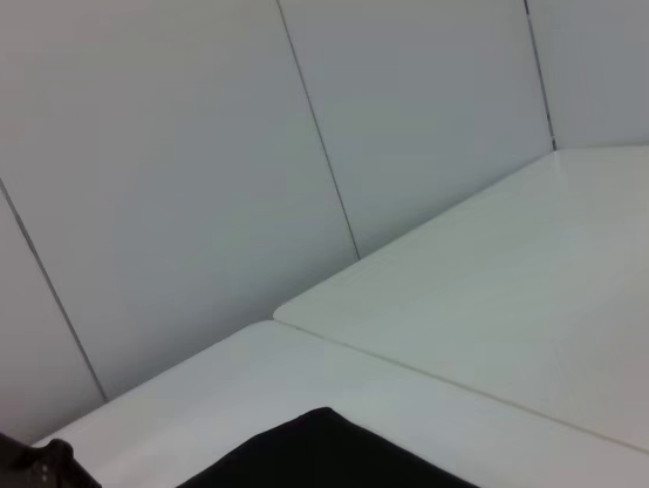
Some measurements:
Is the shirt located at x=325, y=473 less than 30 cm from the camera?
No.
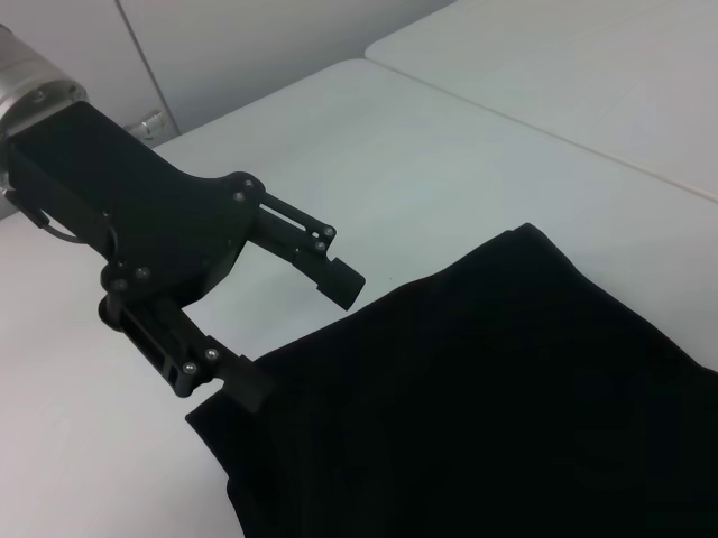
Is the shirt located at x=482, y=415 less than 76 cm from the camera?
Yes.
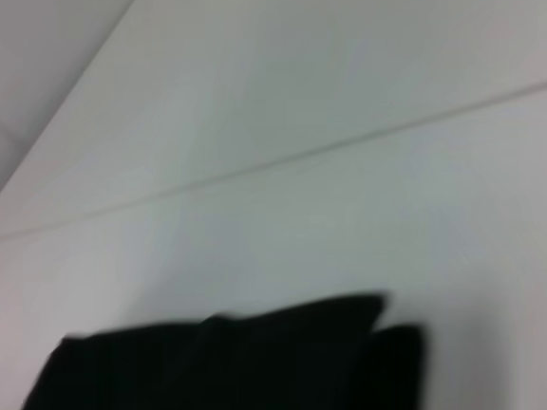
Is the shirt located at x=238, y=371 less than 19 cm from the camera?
No.
